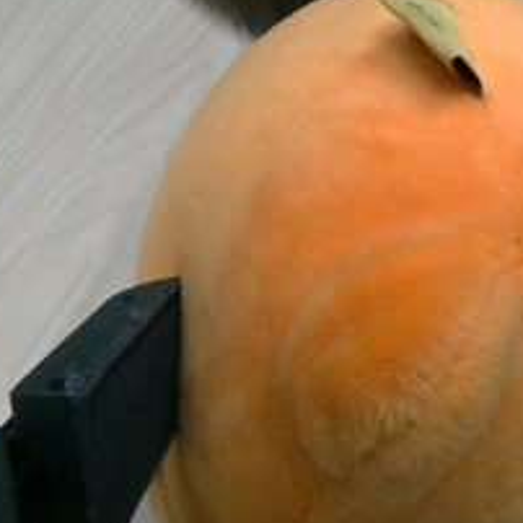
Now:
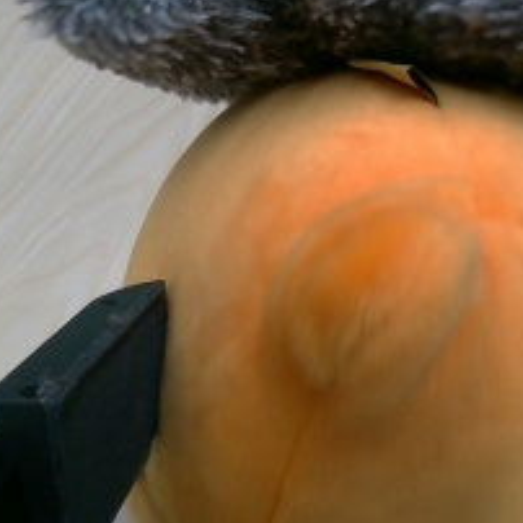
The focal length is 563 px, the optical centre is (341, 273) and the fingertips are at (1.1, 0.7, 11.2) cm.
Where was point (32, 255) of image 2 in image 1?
[57, 209]
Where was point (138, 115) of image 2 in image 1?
[162, 72]
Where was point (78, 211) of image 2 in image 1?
[102, 167]
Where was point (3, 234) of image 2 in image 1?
[28, 190]
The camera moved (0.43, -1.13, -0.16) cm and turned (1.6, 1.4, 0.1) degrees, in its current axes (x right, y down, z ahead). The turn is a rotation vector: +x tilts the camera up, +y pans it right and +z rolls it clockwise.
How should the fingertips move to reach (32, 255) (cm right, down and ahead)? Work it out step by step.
In image 1: (57, 209)
Lens distortion: small
Corrected for the turn = (57, 209) rotated by (-1.6, -1.4, -0.1) degrees = (40, 225)
Parallax in y = 225 − 255 = -30 px
Pixels from centre = 225 − 273 = -48 px
Depth = (focal length × move down − pixels from centre × move ahead) ÷ parallax = (563 × (-1.13) − (-48) × (-0.16)) ÷ (-30) = (-636.19 − 7.68) ÷ (-30) = -643.87 ÷ (-30) = 21.5 cm
Right of the camera = (x − centre x) × depth ÷ focal length = (32 − 341) × 21.5 ÷ 563 = -11.8 cm
Down from the camera = (y − centre y) × depth ÷ focal length = (255 − 273) × 21.5 ÷ 563 = -0.7 cm
Offset = (right, down, depth) − fingertips = (-11.8, -0.7, 21.5) − (1.1, 0.7, 11.2) = (-12.9, -1.4, 10.3) cm
Between the fingers? no
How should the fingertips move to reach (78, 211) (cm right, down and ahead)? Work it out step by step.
In image 1: (102, 167)
Lens distortion: small
Corrected for the turn = (102, 167) rotated by (-1.6, -1.4, -0.1) degrees = (87, 183)
Parallax in y = 183 − 211 = -28 px
Pixels from centre = 183 − 273 = -90 px
Depth = (focal length × move down − pixels from centre × move ahead) ÷ parallax = (563 × (-1.13) − (-90) × (-0.16)) ÷ (-28) = (-636.19 − 14.4) ÷ (-28) = -650.59 ÷ (-28) = 23.2 cm
Right of the camera = (x − centre x) × depth ÷ focal length = (78 − 341) × 23.2 ÷ 563 = -10.8 cm
Down from the camera = (y − centre y) × depth ÷ focal length = (211 − 273) × 23.2 ÷ 563 = -2.6 cm
Offset = (right, down, depth) − fingertips = (-10.8, -2.6, 23.2) − (1.1, 0.7, 11.2) = (-11.9, -3.3, 12.0) cm
Between the fingers? no
